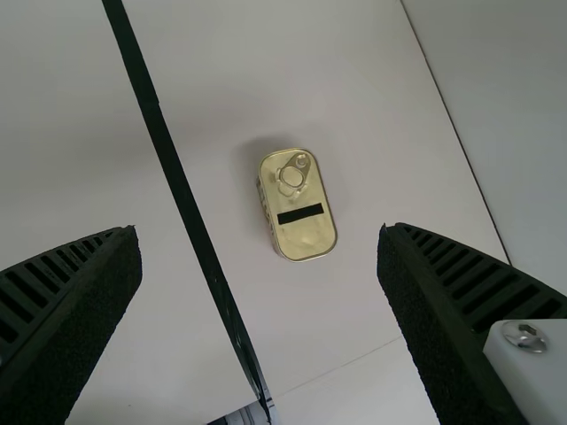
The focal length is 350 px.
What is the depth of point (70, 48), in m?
0.341
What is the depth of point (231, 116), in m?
0.360
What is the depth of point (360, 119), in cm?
38.4
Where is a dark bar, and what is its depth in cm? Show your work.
Location: (300, 213)
Edge pixels: (278, 219), (322, 207)
Size in the image = √((322 - 278)² + (219 - 207)²) = 46 px
True size ≈ 4.1 cm
Depth = focal length × true size / size in the image = 350 × 4.1 / 46 = 31.2 cm
